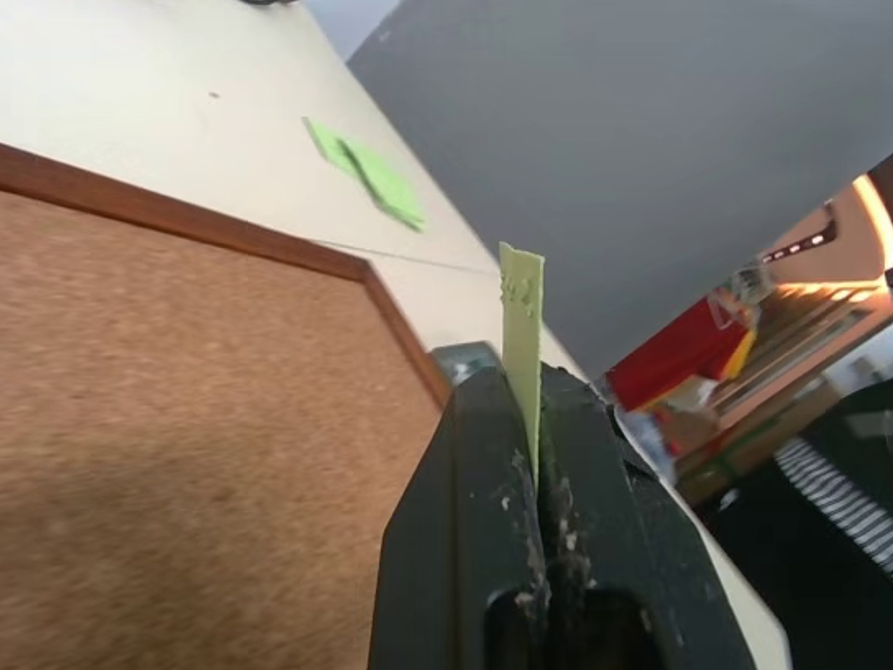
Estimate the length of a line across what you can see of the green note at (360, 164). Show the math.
Actual size ≈ 11.6 cm
Opposite edges: (312, 120), (424, 221)
Apparent size = √((424 − 312)² + (221 − 120)²) = 151 px
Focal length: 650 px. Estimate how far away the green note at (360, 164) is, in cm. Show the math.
Depth = focal length × actual size ÷ apparent size = 650 × 11.6 ÷ 151 = 49.9 cm
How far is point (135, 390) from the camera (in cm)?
16.6
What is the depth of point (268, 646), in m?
0.14
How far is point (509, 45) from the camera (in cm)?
79.9
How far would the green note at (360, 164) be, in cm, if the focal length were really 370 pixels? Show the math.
Depth = focal length × actual size ÷ apparent size = 370 × 11.6 ÷ 151 = 28.4 cm
